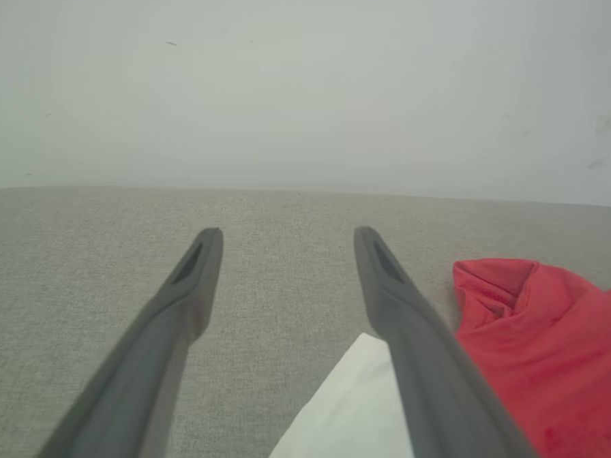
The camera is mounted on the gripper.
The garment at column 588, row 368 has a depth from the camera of 230 mm.
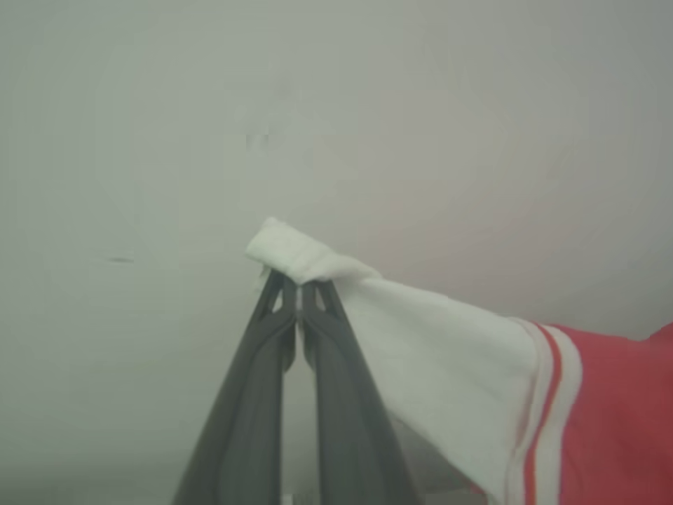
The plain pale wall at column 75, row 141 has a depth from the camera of 220 mm.
